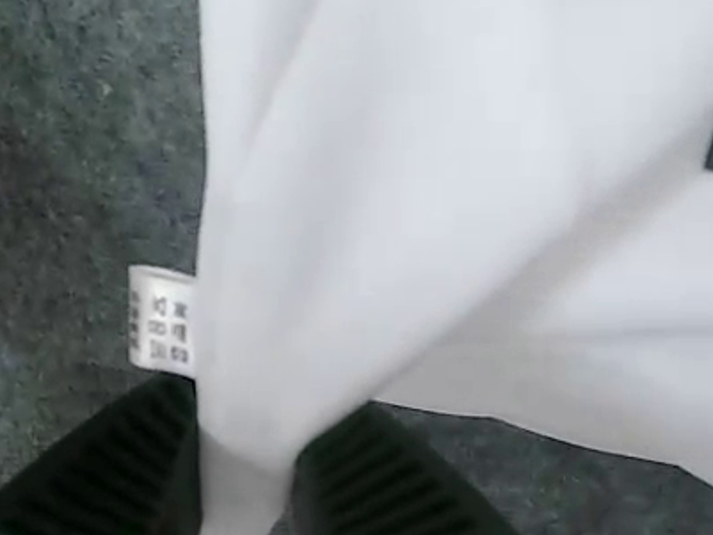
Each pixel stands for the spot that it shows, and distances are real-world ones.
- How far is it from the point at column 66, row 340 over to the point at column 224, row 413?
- That's roughly 3.7 in.
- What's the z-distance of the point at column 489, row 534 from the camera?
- 3.5 in or so.
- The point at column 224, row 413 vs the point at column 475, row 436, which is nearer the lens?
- Should be the point at column 224, row 413.
